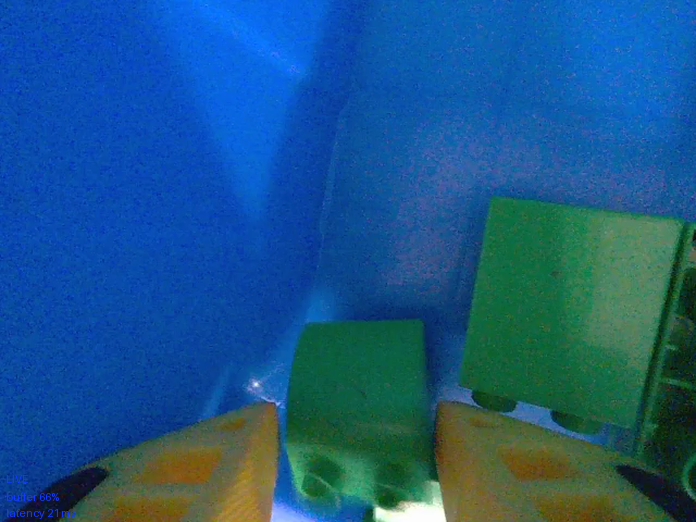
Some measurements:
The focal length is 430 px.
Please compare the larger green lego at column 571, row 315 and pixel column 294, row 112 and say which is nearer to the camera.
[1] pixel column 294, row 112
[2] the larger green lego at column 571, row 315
2
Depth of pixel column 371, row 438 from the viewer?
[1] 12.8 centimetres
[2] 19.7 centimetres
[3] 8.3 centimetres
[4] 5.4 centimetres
3
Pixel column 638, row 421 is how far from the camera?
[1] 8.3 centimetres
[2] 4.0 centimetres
1
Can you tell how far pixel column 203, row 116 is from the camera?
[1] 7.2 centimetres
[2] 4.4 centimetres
1
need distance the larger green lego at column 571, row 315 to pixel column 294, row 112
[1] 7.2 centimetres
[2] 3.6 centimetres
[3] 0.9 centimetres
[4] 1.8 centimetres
1
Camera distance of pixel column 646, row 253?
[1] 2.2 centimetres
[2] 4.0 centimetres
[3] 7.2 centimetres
3
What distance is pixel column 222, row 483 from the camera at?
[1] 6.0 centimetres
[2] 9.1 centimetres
1
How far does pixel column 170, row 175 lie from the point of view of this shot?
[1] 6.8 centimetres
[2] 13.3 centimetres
1
